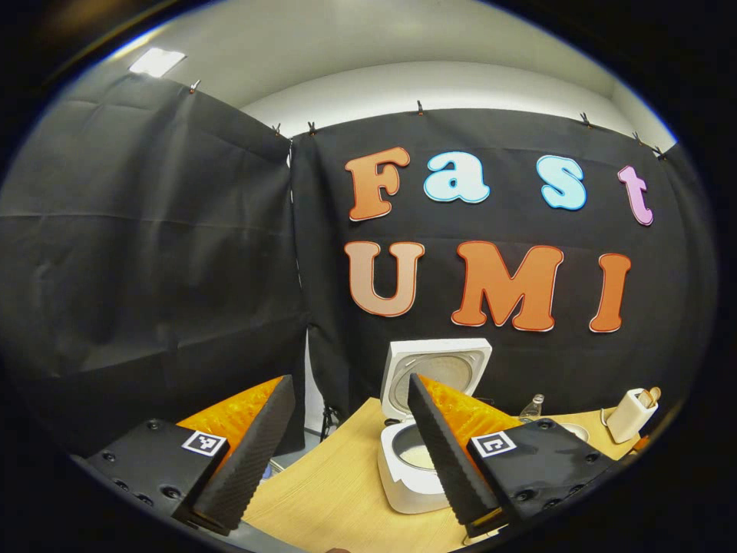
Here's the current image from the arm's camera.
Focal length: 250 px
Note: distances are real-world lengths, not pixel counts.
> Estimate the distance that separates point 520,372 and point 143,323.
1.141 m
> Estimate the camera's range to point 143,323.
0.420 m
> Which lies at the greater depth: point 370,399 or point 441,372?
point 370,399
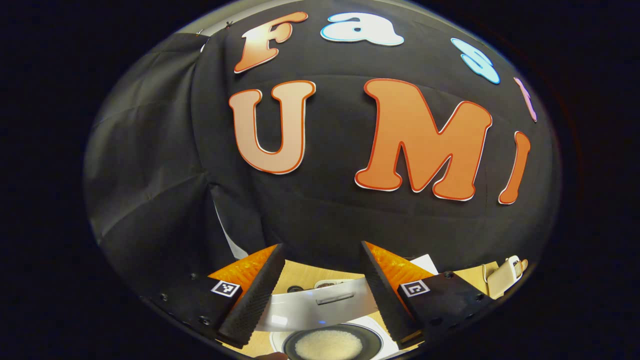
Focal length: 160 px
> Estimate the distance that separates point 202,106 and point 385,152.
0.698 m
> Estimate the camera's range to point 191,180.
0.505 m
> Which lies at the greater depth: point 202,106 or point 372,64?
point 202,106
